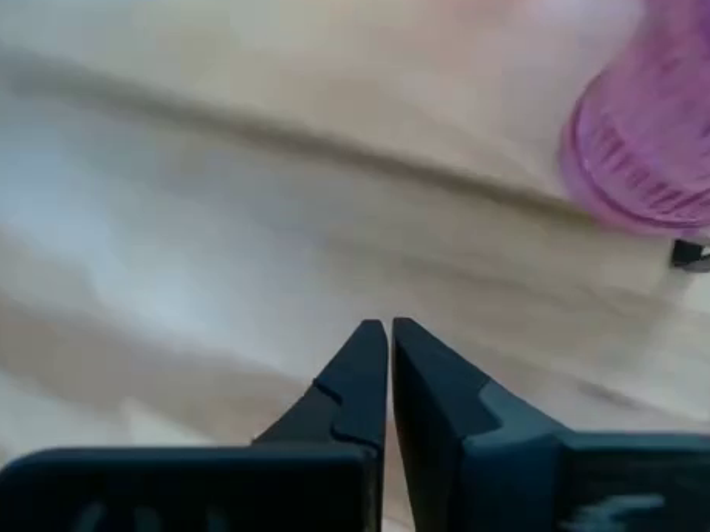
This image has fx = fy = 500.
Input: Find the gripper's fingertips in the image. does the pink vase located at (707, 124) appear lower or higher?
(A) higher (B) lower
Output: A
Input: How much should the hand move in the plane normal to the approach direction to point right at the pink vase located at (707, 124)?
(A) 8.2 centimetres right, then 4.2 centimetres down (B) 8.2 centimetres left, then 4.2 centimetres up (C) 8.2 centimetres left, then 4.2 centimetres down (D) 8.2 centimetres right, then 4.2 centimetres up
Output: D
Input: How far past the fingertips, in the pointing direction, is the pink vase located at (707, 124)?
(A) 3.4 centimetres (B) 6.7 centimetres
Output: A
